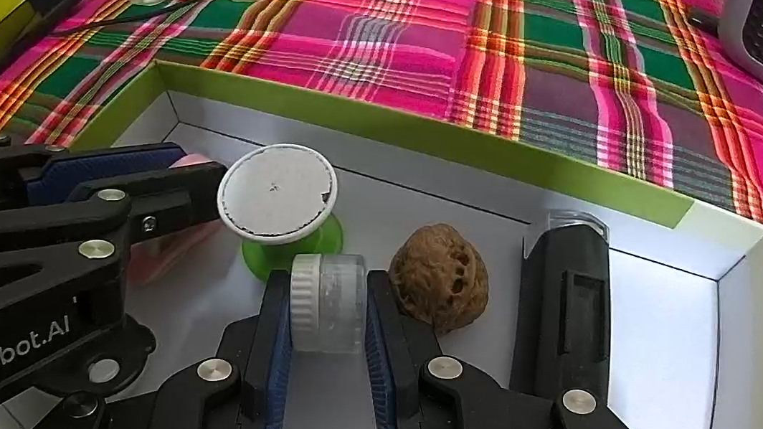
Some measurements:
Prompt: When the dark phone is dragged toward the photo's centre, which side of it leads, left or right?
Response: right

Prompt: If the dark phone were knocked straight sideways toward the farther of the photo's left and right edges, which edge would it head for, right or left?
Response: right

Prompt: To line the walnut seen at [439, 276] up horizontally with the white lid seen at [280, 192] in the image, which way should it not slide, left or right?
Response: right

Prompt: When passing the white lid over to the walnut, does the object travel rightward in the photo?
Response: yes

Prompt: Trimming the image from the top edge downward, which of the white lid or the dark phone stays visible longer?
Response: the white lid

